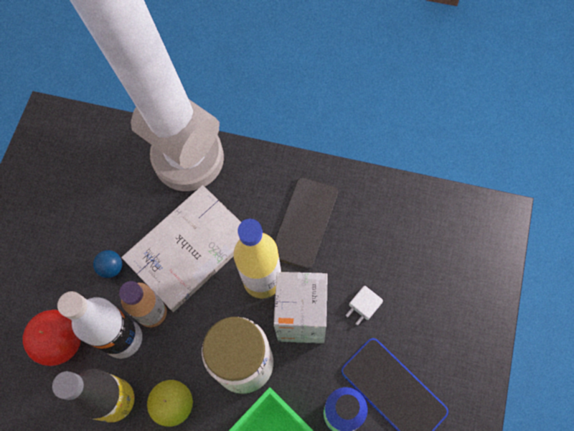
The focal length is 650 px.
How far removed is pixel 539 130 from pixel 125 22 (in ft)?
5.35

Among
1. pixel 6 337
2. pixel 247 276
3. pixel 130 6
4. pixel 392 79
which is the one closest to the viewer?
pixel 130 6

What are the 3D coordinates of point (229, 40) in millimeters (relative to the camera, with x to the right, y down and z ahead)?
(-191, -579, 2168)

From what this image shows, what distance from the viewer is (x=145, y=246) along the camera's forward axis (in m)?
1.02

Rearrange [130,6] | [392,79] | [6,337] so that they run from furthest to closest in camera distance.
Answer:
[392,79] → [6,337] → [130,6]

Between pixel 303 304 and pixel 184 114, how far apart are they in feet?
1.02

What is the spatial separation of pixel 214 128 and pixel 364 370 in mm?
422

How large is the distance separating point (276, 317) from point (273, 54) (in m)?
1.44

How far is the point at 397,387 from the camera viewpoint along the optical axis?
947mm

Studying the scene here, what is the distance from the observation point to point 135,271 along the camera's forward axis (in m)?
1.01

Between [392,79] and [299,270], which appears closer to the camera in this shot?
[299,270]

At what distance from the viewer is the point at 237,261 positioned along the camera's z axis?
87.7cm

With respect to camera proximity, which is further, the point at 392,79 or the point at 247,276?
the point at 392,79

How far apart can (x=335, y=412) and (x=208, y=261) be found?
314mm

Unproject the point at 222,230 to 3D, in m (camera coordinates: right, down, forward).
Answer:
(-0.101, 0.023, 1.030)

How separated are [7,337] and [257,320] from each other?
384 mm

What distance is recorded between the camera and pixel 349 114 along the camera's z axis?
6.744 feet

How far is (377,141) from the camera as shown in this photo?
6.624ft

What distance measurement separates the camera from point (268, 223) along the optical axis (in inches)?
41.39

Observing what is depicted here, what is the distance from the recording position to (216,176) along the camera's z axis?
1.08 m

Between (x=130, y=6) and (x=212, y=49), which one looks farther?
(x=212, y=49)

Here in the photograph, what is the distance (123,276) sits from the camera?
102.8cm

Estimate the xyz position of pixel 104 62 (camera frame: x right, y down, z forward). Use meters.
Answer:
(-0.601, -0.502, 2.154)
